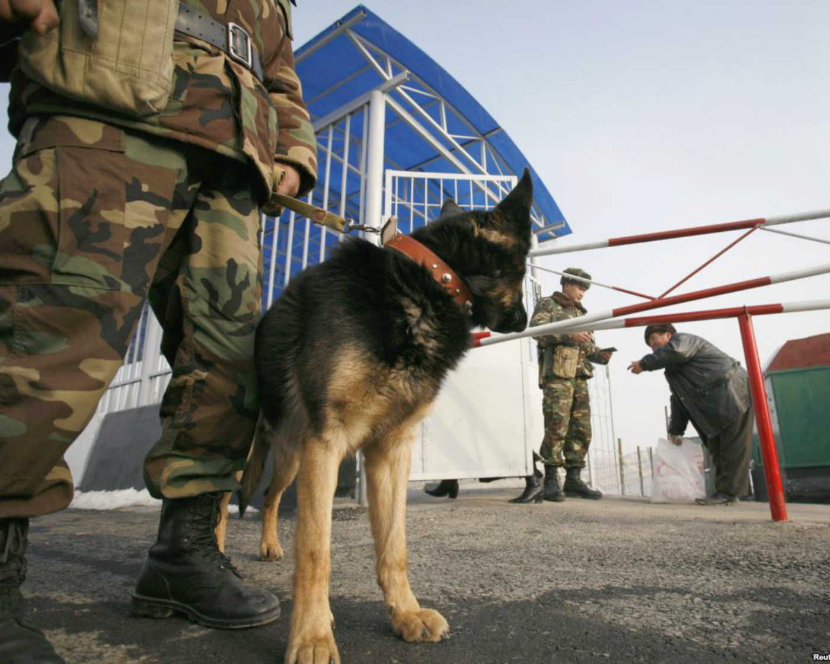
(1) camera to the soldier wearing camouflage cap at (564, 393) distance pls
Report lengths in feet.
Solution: 14.3
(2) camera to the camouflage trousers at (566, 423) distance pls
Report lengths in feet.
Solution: 14.2
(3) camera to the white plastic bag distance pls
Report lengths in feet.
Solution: 15.1
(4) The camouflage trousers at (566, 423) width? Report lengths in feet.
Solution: 1.1
